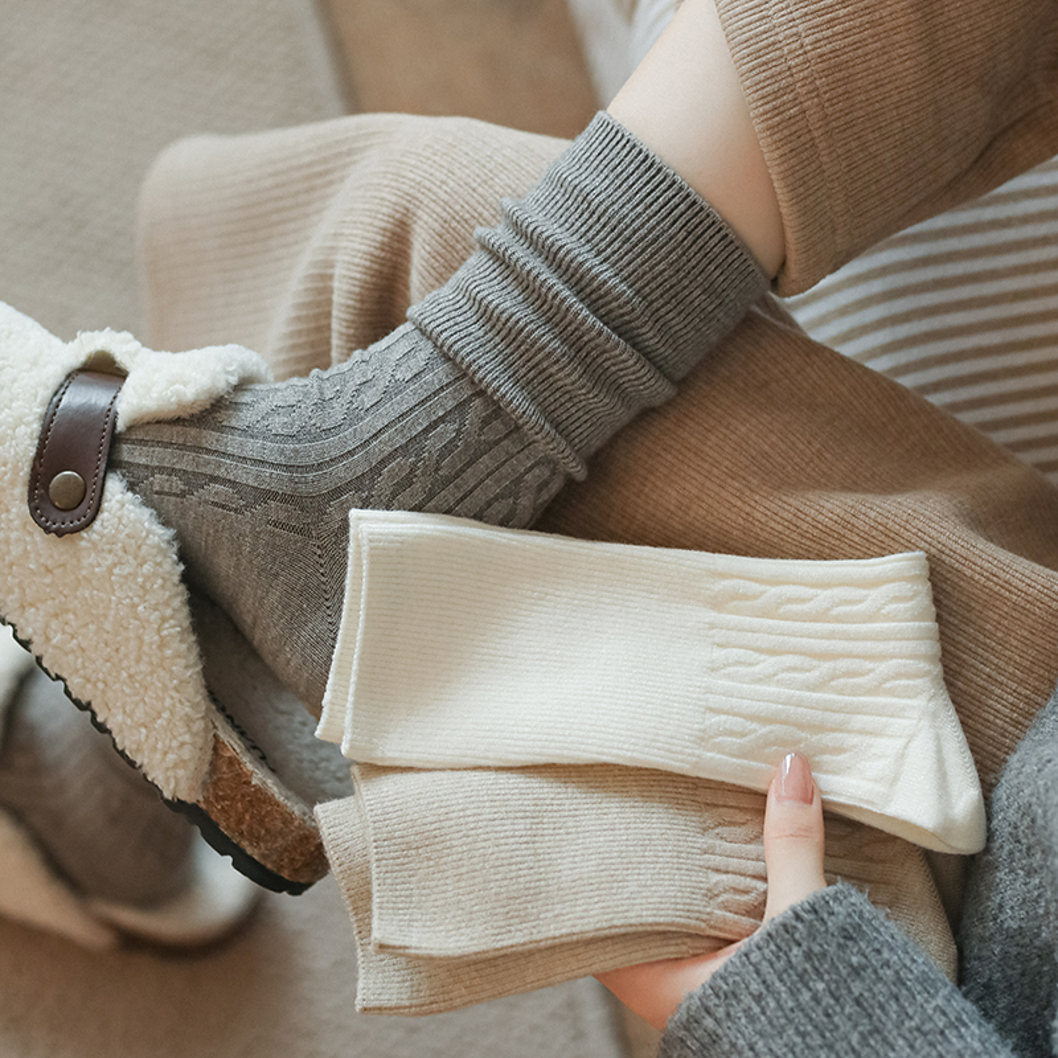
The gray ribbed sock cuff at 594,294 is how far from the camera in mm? 474 mm.
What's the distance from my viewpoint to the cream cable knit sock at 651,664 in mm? 479 mm.
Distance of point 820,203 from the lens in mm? 475 mm.
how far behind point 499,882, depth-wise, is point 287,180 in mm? 105 mm.
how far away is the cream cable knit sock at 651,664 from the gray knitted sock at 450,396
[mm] 113 mm.
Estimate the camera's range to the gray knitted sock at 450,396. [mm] 481 mm.
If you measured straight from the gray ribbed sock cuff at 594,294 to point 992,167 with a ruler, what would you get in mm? 155 mm.
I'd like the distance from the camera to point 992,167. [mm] 507 mm.
